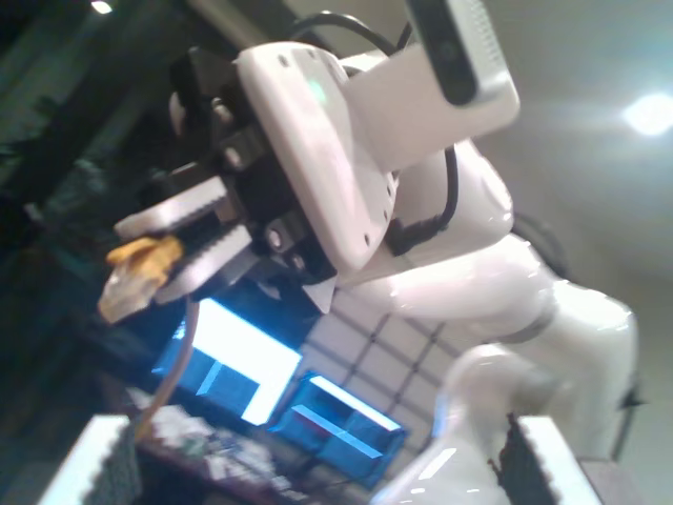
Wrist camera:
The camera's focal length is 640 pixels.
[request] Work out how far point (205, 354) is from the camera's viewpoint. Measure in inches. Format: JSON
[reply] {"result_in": 93.4}
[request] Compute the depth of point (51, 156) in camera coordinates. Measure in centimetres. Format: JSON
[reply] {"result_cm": 246.2}
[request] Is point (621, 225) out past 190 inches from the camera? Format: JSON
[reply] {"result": false}
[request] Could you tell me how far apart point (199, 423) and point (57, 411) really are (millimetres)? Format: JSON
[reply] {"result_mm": 506}
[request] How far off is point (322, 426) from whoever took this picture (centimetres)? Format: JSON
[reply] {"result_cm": 268.5}
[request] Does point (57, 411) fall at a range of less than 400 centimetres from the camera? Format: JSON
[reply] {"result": true}
